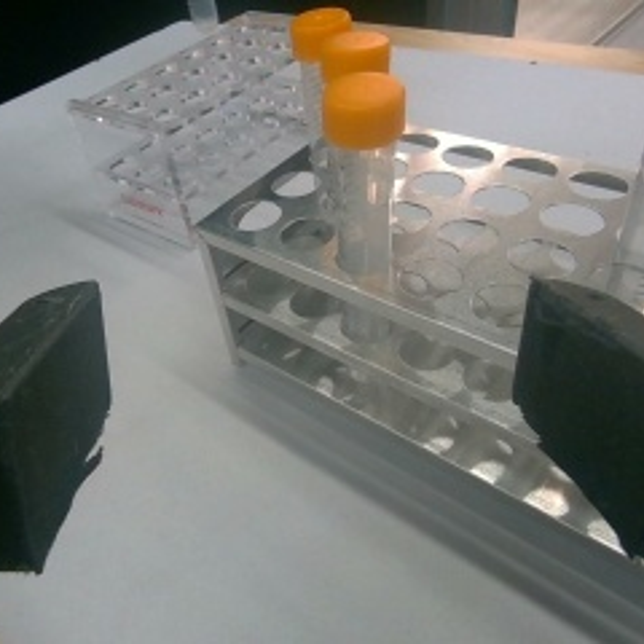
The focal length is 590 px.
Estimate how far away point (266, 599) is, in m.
0.185
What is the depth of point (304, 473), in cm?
21.6
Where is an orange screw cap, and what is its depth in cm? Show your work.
Position in the image: (355, 49)
Endpoints: (323, 59), (391, 47)
Apparent span = √((391 − 323)² + (59 − 47)²) = 69 px
Real span ≈ 2.0 cm
Depth = focal length × real span / apparent span = 590 × 2.0 / 69 = 17.1 cm
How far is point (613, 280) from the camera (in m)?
0.159
